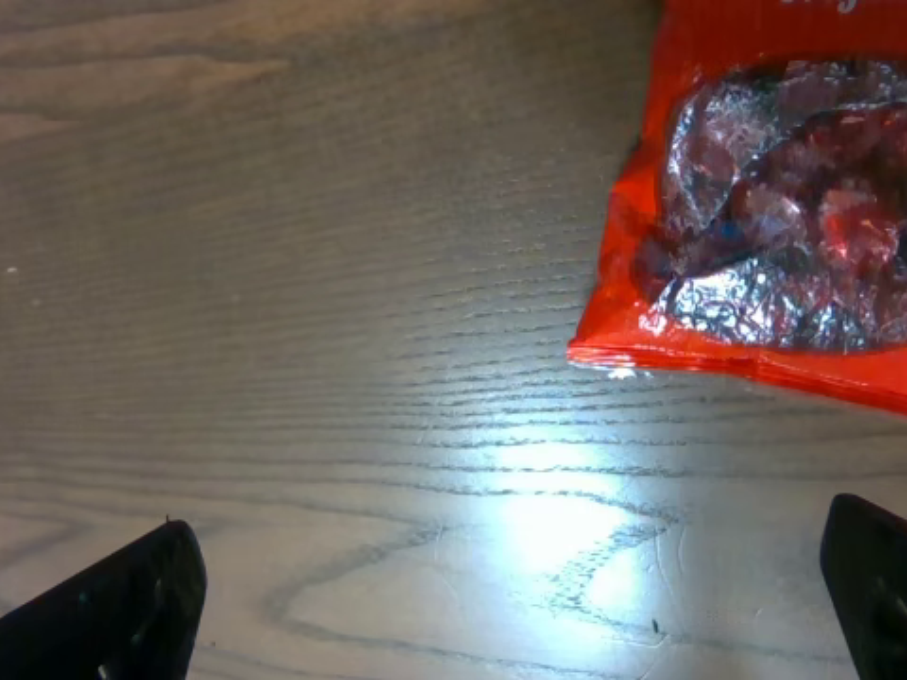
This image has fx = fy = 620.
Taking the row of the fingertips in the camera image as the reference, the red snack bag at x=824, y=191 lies above it.
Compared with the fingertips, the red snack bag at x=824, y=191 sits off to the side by 3 in to the right.
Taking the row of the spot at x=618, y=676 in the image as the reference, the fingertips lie above it.
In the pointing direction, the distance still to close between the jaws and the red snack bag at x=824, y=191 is 3 in.
